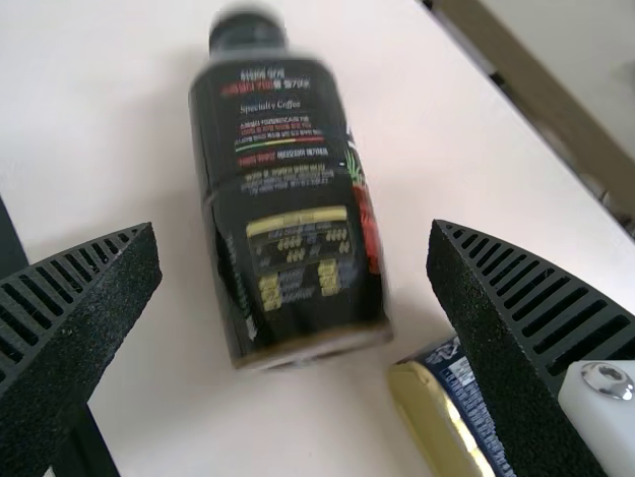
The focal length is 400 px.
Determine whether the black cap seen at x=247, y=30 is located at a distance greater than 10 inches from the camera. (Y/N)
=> N
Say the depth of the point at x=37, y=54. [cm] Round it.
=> 22 centimetres
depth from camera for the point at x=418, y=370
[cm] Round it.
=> 16 centimetres
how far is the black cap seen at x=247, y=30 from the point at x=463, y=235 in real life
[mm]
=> 144 millimetres
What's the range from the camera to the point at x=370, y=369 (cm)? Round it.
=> 20 centimetres
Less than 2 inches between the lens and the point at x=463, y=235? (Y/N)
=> N
